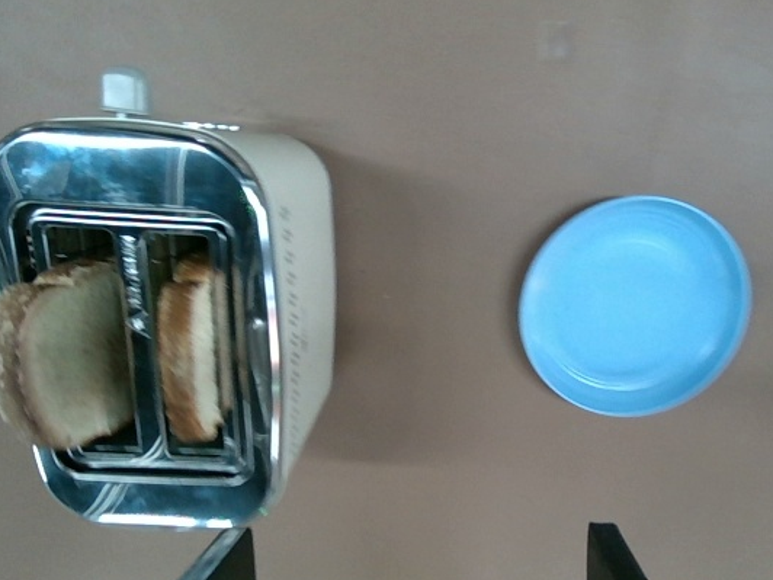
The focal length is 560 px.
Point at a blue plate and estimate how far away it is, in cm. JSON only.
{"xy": [635, 311], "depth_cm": 50.4}
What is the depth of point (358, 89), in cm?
44.8
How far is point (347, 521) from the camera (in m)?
0.57
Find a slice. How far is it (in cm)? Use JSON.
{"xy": [60, 380], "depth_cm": 29.7}
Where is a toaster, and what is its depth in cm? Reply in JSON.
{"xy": [138, 194], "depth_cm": 29.3}
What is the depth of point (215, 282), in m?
0.31
